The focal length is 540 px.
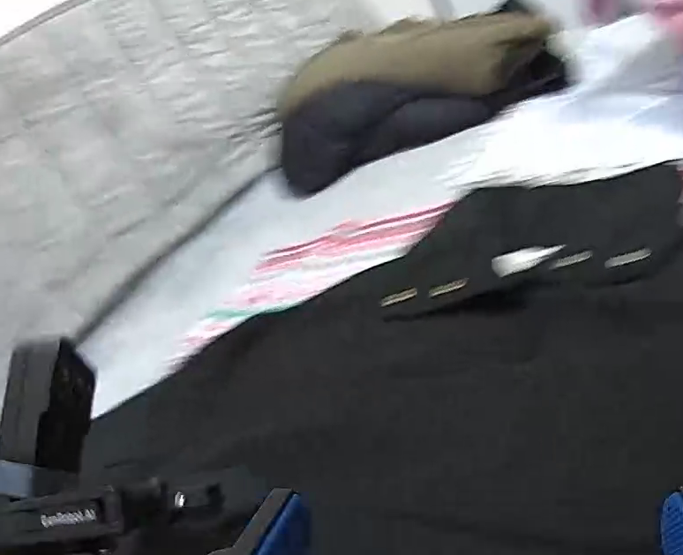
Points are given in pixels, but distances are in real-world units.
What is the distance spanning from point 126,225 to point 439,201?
65.5cm

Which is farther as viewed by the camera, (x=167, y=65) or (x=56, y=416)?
(x=167, y=65)

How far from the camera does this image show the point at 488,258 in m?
0.416

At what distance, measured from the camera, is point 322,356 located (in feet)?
1.439

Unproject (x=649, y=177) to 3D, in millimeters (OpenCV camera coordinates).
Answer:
(247, -89, 389)

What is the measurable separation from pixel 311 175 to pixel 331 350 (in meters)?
0.578

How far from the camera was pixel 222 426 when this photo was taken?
43.4 cm

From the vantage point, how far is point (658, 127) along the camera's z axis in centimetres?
49.1

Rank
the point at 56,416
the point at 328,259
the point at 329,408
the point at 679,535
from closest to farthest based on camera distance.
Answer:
the point at 679,535, the point at 56,416, the point at 329,408, the point at 328,259

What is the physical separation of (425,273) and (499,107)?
0.486m

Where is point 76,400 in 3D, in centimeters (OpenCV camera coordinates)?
(-14.5, 5.9, 26.0)

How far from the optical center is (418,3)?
1.963m

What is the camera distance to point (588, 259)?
1.136ft

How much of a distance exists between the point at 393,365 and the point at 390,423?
0.187ft

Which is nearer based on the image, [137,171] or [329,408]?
[329,408]

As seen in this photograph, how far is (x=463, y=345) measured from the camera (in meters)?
0.350

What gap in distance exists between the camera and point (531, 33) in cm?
82.2

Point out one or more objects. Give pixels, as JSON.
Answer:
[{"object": "grey padded headboard", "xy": [1, 153]}]
